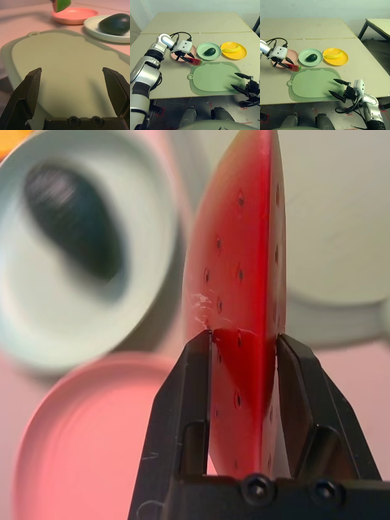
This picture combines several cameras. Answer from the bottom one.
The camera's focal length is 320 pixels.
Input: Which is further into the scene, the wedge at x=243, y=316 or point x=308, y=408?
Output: The wedge at x=243, y=316
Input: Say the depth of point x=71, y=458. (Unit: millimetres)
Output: ~247 millimetres
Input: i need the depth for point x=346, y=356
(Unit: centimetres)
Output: ~19.1 centimetres
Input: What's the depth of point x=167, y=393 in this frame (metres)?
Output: ~0.090 metres
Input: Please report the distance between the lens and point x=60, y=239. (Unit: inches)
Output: ~9.1 inches
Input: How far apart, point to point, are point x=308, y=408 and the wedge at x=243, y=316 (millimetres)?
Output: ~35 millimetres
